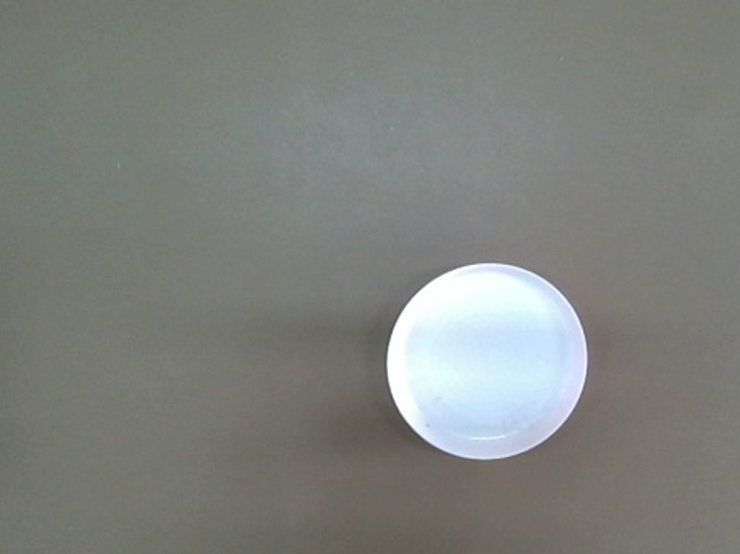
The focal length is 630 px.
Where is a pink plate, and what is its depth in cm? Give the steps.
Location: (487, 364)
Opposite edges: (386, 361), (587, 361)
Span in the image = 587 - 386 = 201 px
Actual span ≈ 18.7 cm
Depth = focal length · actual span / span in the image = 630 · 18.7 / 201 = 58.6 cm
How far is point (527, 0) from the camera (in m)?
0.537
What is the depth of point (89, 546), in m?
0.611
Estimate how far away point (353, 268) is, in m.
0.573
